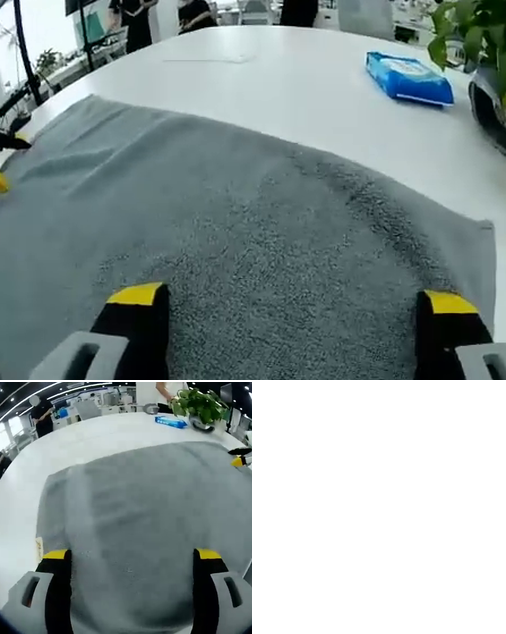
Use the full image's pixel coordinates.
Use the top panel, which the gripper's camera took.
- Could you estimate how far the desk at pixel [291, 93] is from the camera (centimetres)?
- 28.9 centimetres.
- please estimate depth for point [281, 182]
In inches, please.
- The depth is 6.8 inches.
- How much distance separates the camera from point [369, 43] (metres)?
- That's 0.578 metres.
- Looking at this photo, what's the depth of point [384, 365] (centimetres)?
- Somewhere near 7.2 centimetres.
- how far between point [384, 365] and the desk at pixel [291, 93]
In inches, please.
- The distance is about 11.7 inches.
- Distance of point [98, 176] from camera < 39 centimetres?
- Yep
